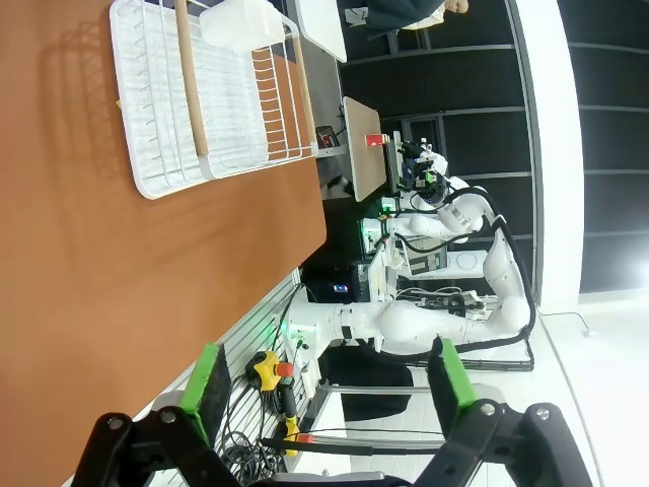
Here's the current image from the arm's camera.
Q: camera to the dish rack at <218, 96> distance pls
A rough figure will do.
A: 26 inches
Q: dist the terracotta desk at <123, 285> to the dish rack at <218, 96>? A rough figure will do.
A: 16 inches
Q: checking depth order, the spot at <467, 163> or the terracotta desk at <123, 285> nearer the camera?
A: the terracotta desk at <123, 285>
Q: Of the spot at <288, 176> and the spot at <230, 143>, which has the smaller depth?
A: the spot at <230, 143>
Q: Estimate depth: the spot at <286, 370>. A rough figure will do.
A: 35 inches
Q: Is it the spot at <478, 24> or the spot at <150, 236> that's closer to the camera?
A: the spot at <150, 236>
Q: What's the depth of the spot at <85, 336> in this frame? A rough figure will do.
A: 14 inches
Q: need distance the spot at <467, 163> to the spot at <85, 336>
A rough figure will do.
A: 193 inches
